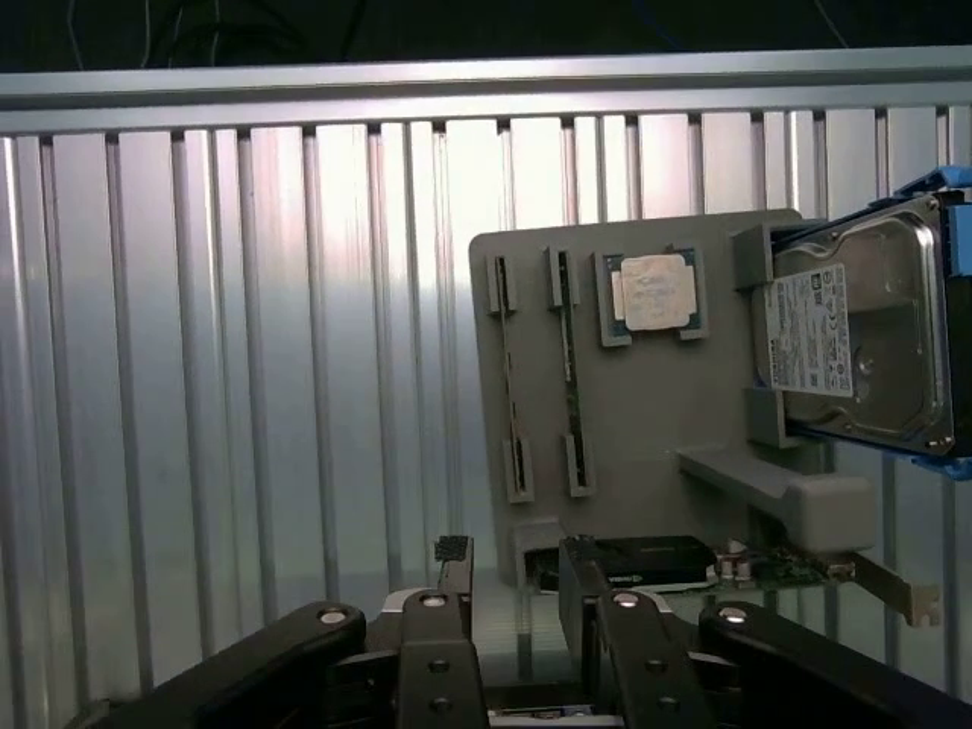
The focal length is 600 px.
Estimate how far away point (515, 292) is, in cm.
34.2
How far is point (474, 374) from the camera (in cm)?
36.9
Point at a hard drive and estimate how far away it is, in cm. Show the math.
Pixel: (852, 312)
Endpoints: (856, 440), (862, 215)
Size in pixels = √((862 - 856)² + (440 - 215)²) = 225 px
Actual size ≈ 10.2 cm
Depth = focal length × actual size / size in pixels = 600 × 10.2 / 225 = 27.2 cm
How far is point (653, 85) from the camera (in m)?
0.371
